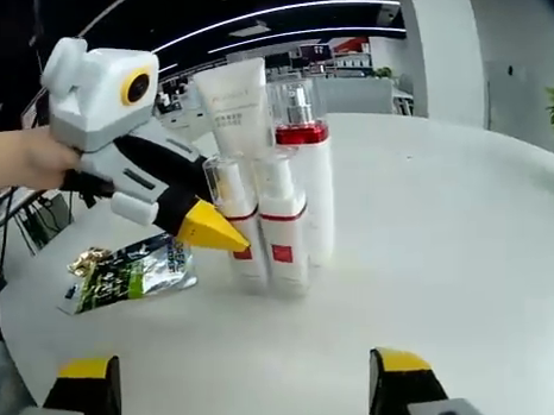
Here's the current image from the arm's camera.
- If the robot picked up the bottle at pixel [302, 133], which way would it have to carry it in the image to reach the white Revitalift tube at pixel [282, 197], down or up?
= down
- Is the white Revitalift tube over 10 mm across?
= yes
